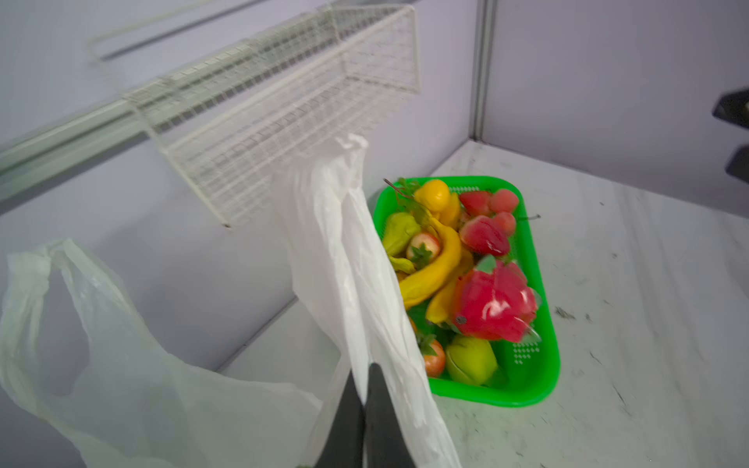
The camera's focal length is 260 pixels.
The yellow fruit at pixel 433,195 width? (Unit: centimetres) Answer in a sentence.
The yellow fruit at pixel 433,195 has a width of 5.5 centimetres.
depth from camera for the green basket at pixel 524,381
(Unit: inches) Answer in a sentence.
Relative to the camera, the green basket at pixel 524,381 sits at a depth of 12.7 inches.
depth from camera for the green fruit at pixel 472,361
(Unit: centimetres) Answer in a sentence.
The estimated depth of the green fruit at pixel 472,361 from the camera is 34.7 centimetres.
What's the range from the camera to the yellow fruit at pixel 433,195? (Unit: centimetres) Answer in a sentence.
The estimated depth of the yellow fruit at pixel 433,195 from the camera is 48.7 centimetres.
